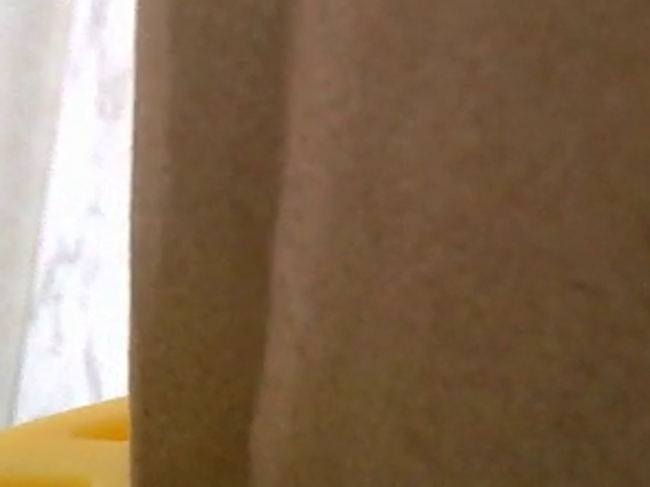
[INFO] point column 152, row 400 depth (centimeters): 8.9
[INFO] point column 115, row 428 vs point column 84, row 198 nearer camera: point column 115, row 428
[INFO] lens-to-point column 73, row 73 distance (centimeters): 54.2
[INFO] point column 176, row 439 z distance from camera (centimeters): 9.0
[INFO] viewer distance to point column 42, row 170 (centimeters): 62.9
